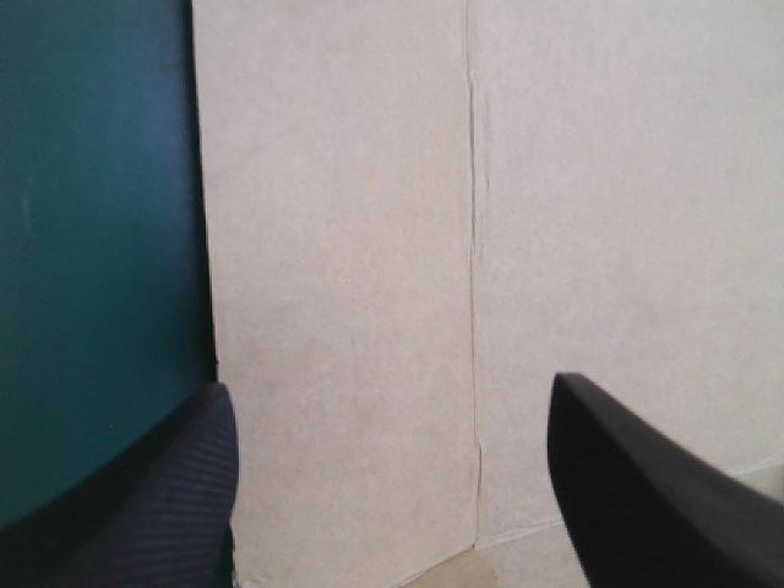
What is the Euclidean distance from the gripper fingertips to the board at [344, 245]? Looks like 11 centimetres.
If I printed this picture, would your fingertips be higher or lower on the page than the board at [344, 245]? In the picture, the fingertips appear lower than the board at [344, 245].
